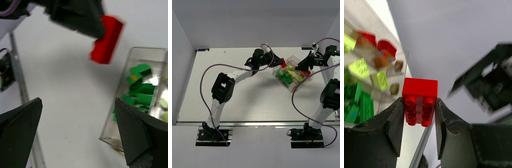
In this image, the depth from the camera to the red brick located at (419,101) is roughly 0.129 m.
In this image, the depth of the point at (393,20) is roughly 0.531 m.
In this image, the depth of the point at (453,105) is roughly 0.649 m.
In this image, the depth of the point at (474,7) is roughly 0.453 m.
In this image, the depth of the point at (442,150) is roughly 0.085 m.
